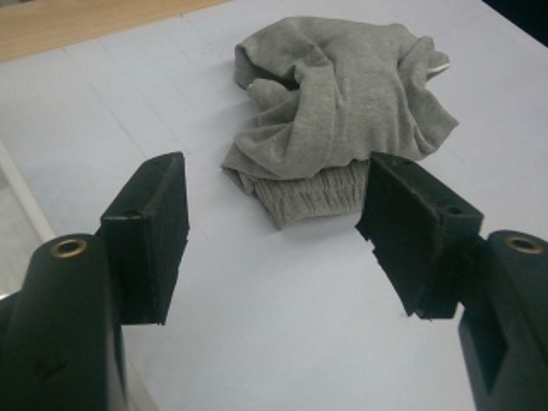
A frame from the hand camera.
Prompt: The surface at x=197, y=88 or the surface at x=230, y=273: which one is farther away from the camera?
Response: surface at x=197, y=88

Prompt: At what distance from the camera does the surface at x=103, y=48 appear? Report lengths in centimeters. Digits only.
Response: 32.4

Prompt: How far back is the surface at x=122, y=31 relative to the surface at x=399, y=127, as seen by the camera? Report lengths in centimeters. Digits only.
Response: 10.3

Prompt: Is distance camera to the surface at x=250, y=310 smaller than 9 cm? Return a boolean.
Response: False

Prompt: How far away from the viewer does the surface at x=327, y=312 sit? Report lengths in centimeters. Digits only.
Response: 24.6

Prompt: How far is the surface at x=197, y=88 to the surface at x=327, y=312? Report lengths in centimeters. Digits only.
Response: 21.6

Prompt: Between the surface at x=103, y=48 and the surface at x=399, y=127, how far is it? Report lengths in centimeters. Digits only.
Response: 26.3

